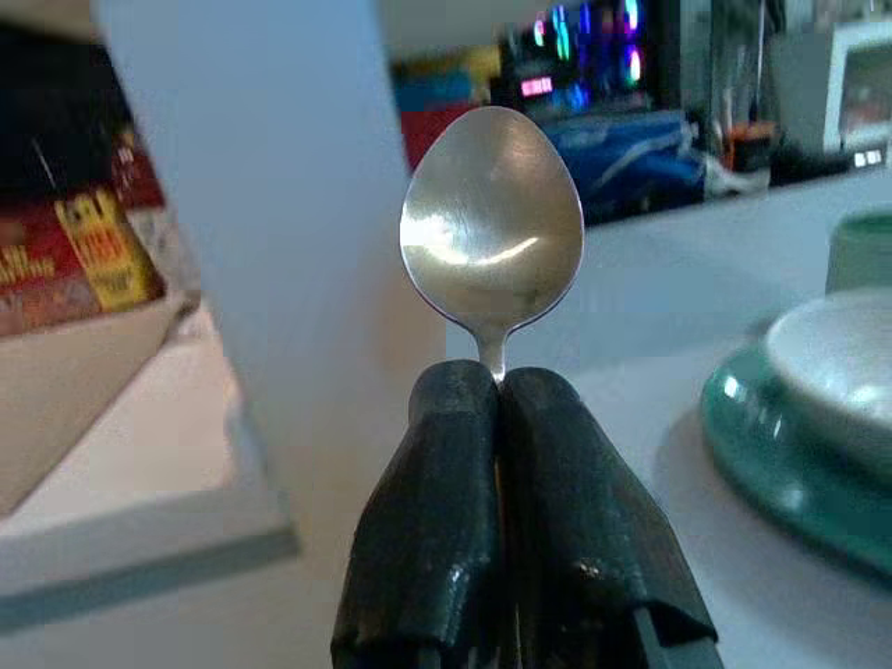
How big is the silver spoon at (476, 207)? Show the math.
Physical size ≈ 4.7 cm
Opposite edges: (426, 153), (560, 299)
Size in the image = √((560 − 426)² + (299 − 153)²) = 198 px
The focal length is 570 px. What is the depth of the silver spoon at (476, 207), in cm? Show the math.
Distance = focal length × physical size ÷ size in the image = 570 × 4.7 ÷ 198 = 13.5 cm
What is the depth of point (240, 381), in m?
0.24
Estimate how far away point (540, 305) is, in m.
0.13
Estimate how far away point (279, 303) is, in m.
0.23
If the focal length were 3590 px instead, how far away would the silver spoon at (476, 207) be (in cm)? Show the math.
Distance = focal length × physical size ÷ size in the image = 3590 × 4.7 ÷ 198 = 85.2 cm
